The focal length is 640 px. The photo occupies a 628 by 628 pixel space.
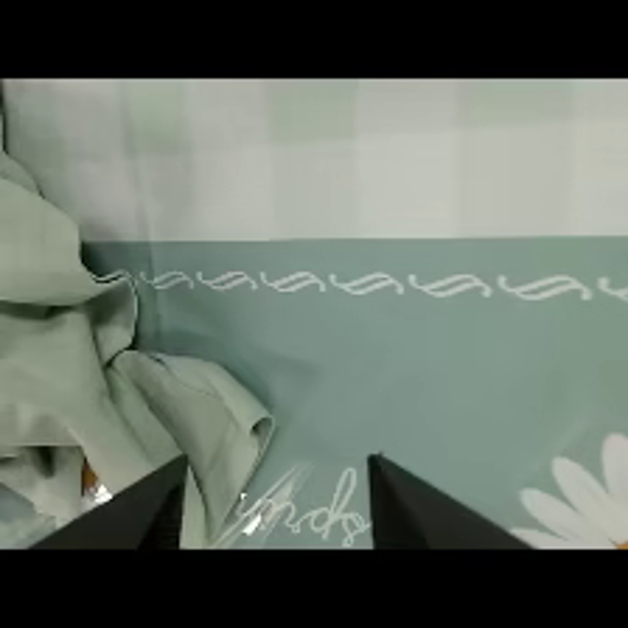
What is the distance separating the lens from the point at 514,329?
0.255 m

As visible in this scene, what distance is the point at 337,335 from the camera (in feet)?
0.959

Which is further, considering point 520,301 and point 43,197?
point 43,197

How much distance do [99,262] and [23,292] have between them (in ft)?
0.141

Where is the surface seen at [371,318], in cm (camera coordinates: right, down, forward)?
(4.3, -1.3, 28.2)

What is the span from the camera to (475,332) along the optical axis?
26.3cm

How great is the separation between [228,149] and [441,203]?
0.099 metres

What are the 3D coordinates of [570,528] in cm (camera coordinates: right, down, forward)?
(12.5, 7.6, 27.1)

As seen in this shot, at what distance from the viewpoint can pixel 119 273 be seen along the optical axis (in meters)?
0.340

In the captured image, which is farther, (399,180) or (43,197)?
(43,197)

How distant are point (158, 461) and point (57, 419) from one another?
0.182 feet

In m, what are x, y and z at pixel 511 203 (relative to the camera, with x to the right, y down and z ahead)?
(0.090, -0.055, 0.241)

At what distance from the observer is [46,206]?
1.087ft

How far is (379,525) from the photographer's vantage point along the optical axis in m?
0.183

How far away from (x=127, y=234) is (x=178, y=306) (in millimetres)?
46

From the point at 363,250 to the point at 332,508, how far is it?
133 mm

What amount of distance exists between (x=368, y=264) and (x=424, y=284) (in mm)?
25

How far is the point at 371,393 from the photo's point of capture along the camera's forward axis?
295 mm

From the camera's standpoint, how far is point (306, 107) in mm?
266

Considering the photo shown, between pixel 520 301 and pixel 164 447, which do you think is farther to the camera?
pixel 164 447

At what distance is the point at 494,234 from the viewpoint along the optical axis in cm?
24.7
